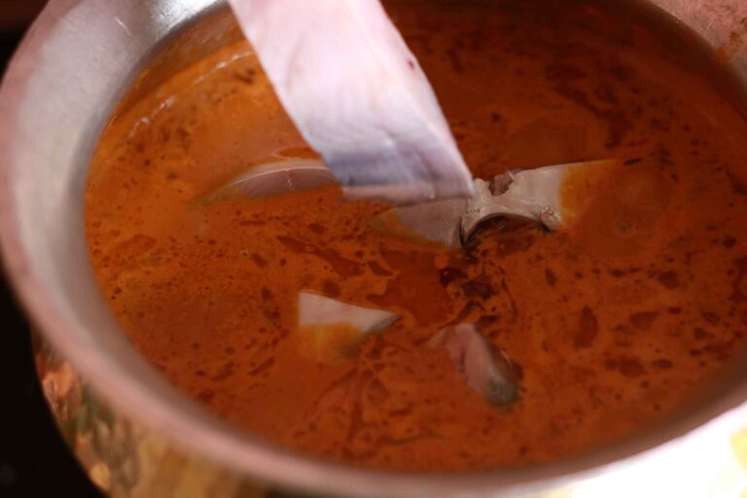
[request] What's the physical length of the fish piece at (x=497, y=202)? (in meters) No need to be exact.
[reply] approximately 0.09 m
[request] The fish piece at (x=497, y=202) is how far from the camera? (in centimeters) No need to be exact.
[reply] approximately 50 cm
